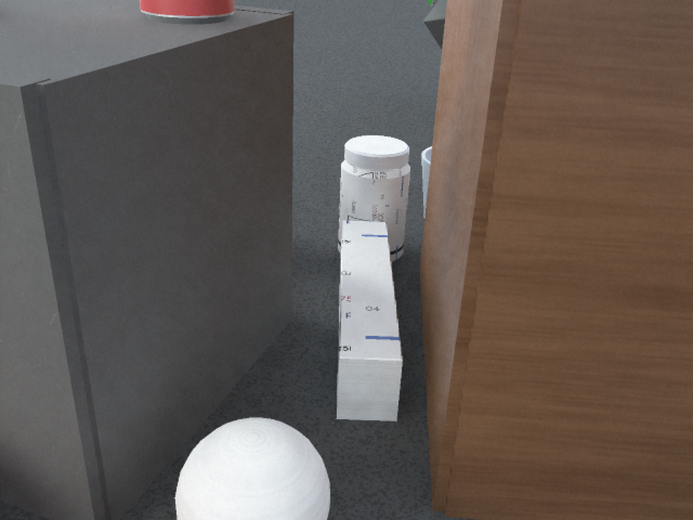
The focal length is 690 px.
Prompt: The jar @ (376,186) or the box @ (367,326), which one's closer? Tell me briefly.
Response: That's the box.

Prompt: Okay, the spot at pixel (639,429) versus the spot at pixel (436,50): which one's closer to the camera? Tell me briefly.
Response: The spot at pixel (639,429) is nearer.

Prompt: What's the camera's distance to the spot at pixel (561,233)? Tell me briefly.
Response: 293 millimetres, roughly.

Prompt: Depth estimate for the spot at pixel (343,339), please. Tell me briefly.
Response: Its depth is about 433 millimetres.

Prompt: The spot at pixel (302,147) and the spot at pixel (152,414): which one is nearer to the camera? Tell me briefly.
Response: That would be the spot at pixel (152,414).

